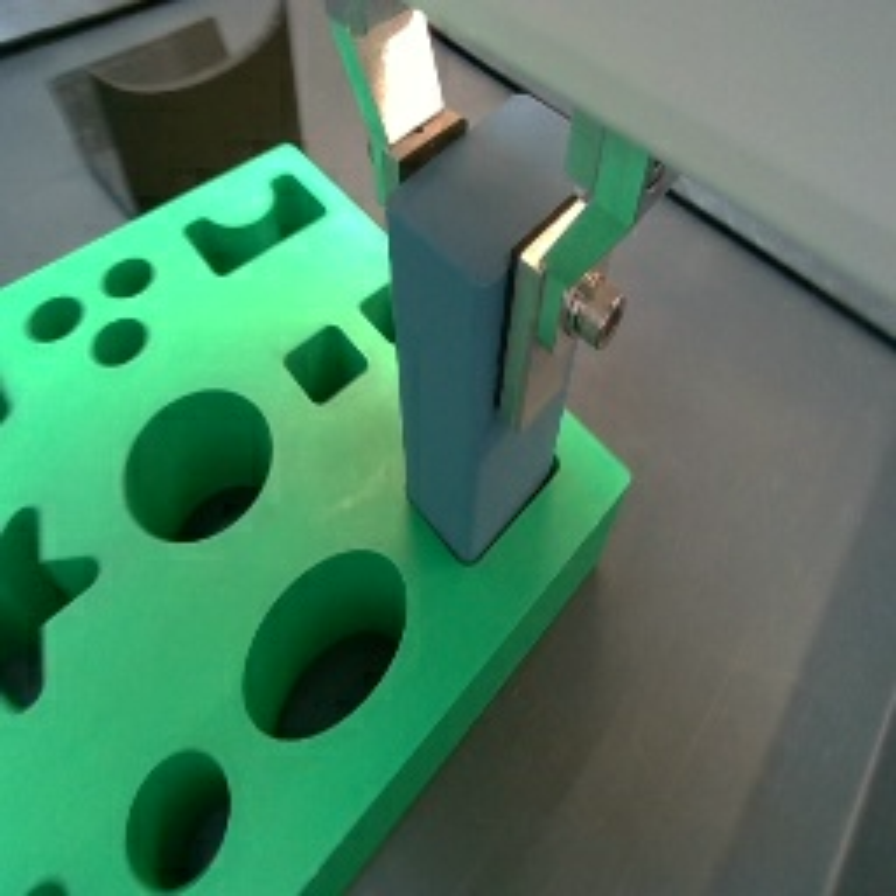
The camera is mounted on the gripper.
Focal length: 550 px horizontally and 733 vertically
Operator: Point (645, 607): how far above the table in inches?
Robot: Approximately 0.0 inches
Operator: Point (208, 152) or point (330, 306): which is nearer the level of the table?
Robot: Point (208, 152)
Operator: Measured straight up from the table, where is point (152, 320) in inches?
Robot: Approximately 1.9 inches
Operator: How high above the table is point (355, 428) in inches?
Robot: Approximately 1.9 inches
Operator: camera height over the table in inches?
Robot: Approximately 8.3 inches
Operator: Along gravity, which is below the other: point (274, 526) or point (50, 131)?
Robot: Point (50, 131)
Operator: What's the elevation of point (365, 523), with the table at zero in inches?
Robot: Approximately 1.9 inches
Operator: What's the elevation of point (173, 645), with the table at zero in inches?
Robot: Approximately 1.9 inches
